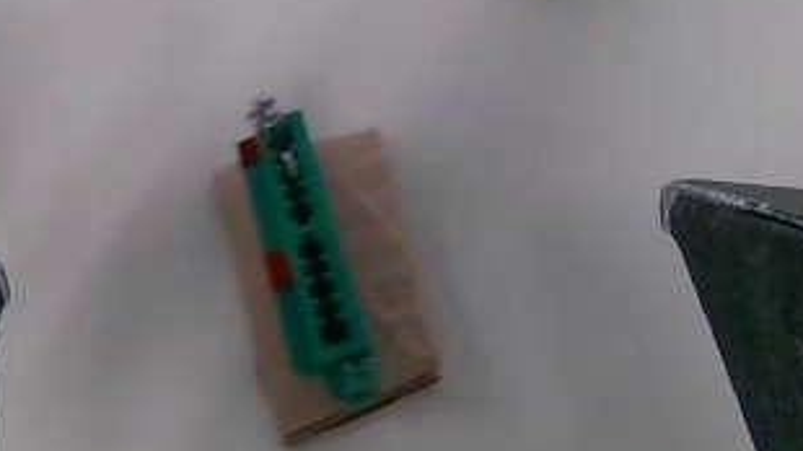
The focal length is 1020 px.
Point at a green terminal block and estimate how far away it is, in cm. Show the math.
Position in the image: (322, 317)
Opposite edges: (267, 265), (339, 245)
Span in pixels = sqrt((339 - 267)^2 + (265 - 245)^2) = 75 px
True span: about 1.1 cm
Depth = focal length * true span / span in pixels = 1020 * 1.1 / 75 = 15.0 cm
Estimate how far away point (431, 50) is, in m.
0.18
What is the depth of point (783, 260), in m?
0.08
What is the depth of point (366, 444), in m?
0.15
